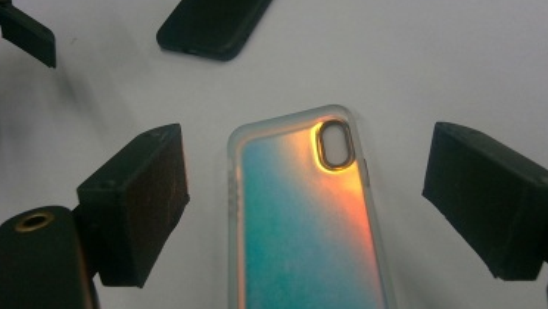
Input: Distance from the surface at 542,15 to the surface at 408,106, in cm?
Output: Around 9.8 centimetres, point to point.
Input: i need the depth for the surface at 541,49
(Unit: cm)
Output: I'd estimate 17.1 centimetres.
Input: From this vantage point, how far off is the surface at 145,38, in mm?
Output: Approximately 276 millimetres.
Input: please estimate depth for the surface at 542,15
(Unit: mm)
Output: The camera is 180 millimetres from the surface at 542,15.
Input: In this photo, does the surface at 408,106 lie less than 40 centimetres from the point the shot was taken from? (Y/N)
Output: Y
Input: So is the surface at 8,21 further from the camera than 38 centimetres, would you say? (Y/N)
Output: N
